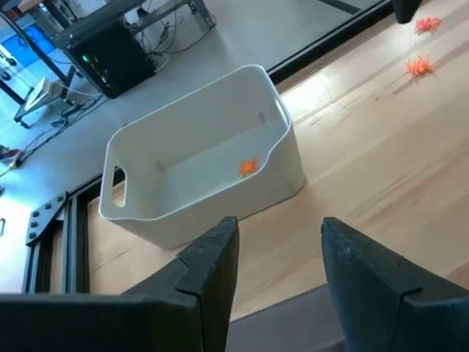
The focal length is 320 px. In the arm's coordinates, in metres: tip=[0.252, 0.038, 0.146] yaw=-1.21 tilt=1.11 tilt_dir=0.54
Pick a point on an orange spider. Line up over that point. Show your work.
Orange spider: at (420, 67)
Where the gripper would land: (348, 347)
Offset right in the image ≈ 0.138 m
Offset up in the image ≈ 0.279 m
Image right, in the arm's axes = (cos(yaw), sin(yaw)) = (cos(-1.21), sin(-1.21)) = (0.353, -0.936)
Image up, in the arm's axes = (-sin(yaw), cos(yaw)) = (0.936, 0.353)
Move = offset right × image right + offset up × image up = 0.138 × (0.353, -0.936) + 0.279 × (0.936, 0.353) = (0.310, -0.031) m
Target = tip + move = (0.252, 0.038) + (0.310, -0.031) = (0.562, 0.007) m
Length of the move = √(0.310² + (-0.031)²) = 0.312 m
Lined up to begin with (within 0.02 m)? 0.312 ≥ 0.02, so no
